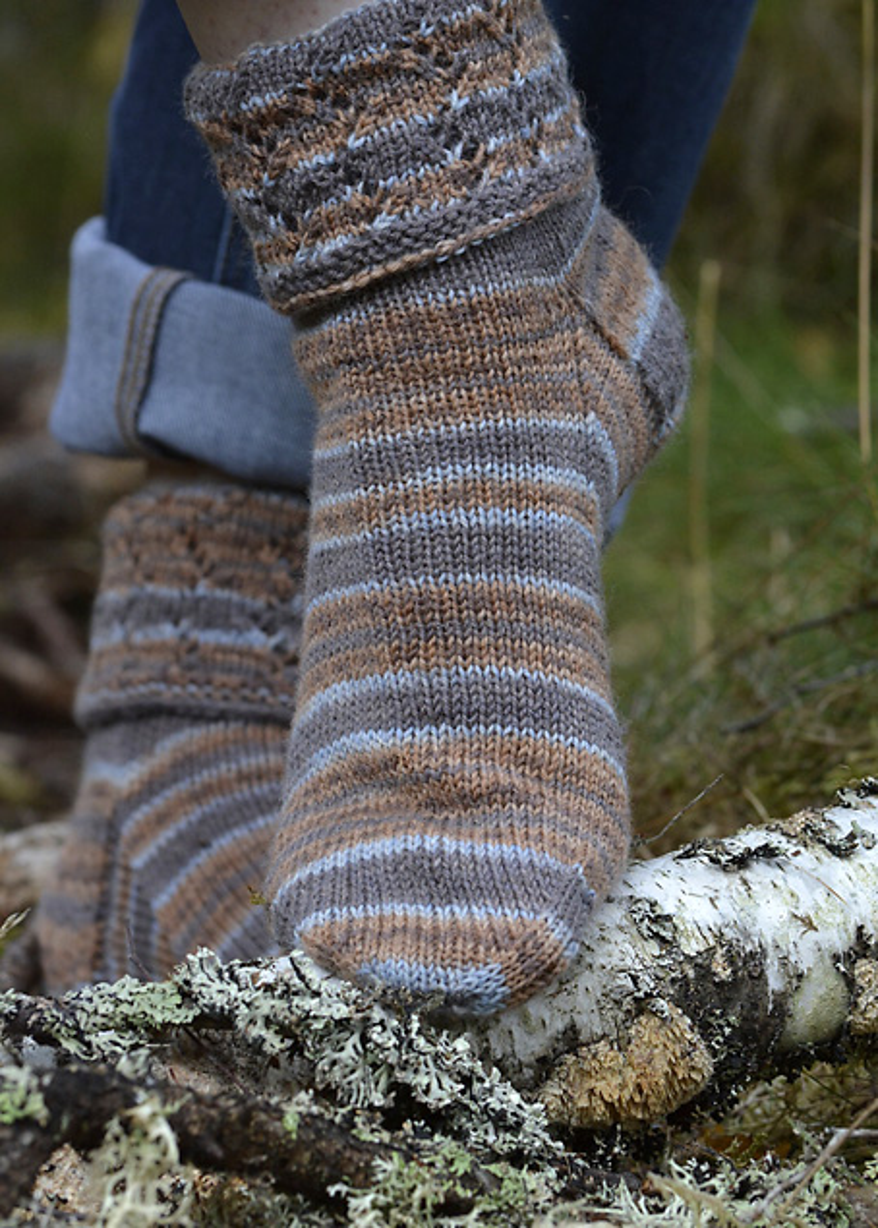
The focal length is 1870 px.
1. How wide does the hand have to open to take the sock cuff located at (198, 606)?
approximately 8.5 cm
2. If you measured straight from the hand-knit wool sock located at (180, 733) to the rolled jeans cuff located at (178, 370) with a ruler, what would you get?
approximately 12.1 cm
